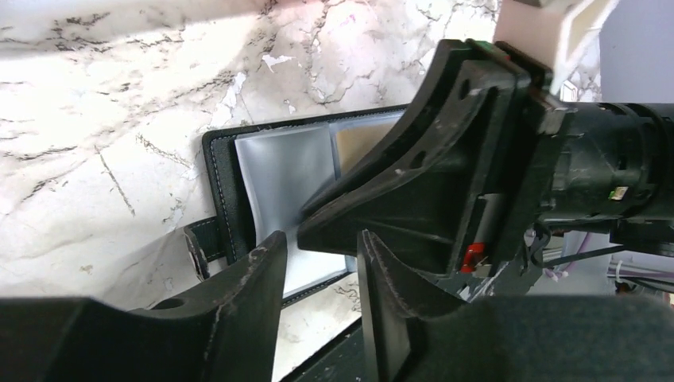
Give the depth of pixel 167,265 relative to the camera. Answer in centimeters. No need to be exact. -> 16
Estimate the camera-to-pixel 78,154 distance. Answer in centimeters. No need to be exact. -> 13
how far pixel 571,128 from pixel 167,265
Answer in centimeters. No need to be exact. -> 17
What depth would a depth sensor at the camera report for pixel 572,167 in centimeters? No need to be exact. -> 14
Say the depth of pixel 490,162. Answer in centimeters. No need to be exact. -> 13
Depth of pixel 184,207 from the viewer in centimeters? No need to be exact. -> 16
